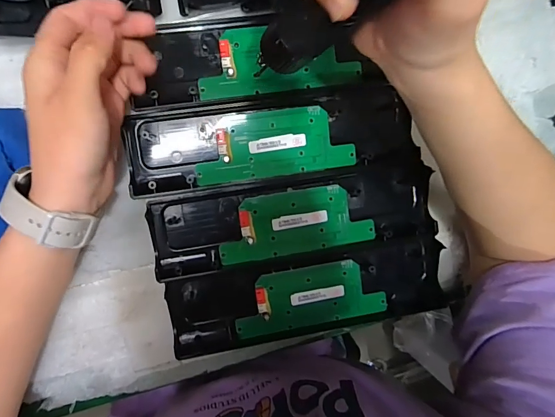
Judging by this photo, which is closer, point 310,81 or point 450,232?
point 310,81

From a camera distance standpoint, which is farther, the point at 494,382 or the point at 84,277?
the point at 84,277

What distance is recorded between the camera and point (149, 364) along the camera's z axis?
324mm

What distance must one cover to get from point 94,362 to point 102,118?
8.62 inches

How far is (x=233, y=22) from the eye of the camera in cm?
30.5

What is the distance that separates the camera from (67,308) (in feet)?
0.995

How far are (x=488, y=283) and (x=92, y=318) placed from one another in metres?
0.326

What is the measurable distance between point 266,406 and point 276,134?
0.223 meters

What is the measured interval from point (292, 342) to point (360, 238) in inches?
4.62

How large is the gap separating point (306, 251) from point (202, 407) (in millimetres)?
159

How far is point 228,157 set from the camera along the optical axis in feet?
0.993

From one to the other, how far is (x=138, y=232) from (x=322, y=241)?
0.527 ft

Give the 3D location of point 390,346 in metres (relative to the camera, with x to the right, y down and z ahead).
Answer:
(0.355, 0.438, 1.205)

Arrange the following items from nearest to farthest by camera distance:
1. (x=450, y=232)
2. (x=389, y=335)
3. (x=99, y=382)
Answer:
(x=99, y=382) < (x=450, y=232) < (x=389, y=335)

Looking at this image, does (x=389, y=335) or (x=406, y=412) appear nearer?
(x=406, y=412)

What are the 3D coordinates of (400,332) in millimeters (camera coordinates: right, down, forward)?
(359, 362, 1115)

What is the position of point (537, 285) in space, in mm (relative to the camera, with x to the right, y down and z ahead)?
(188, 56, 284)

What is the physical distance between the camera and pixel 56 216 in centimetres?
20.9

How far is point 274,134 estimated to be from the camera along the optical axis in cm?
31.6

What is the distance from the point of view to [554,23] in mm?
366

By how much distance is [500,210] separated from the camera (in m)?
0.270

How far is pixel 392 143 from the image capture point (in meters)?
0.339

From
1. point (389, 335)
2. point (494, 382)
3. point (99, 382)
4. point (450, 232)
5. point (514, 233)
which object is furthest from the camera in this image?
point (389, 335)
